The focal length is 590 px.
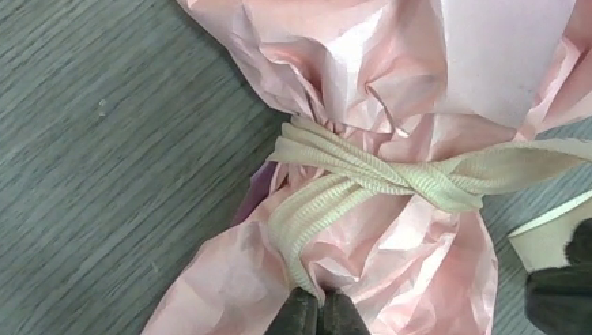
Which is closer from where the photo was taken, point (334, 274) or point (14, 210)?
point (334, 274)

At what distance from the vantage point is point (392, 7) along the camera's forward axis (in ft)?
0.42

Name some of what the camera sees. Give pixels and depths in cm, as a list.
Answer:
- beige ribbon (364, 184): 13.6 cm

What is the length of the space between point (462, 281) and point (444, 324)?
12 mm

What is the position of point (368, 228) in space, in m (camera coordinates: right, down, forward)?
(0.017, 0.015, 0.139)

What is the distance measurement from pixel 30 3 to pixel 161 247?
0.08 metres

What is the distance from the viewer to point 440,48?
0.12 meters

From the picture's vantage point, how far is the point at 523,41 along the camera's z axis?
0.407 feet

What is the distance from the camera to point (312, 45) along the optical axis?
0.13 meters

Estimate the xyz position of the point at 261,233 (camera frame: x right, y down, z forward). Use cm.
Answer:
(-0.8, 1.7, 14.7)

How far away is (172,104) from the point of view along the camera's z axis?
0.581 feet

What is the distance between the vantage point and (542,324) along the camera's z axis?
0.375 feet

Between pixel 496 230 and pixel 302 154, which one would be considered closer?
pixel 302 154

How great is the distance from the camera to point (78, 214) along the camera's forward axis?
0.17 metres

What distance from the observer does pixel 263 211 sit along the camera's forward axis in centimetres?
15.0

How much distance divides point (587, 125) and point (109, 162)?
0.518 ft
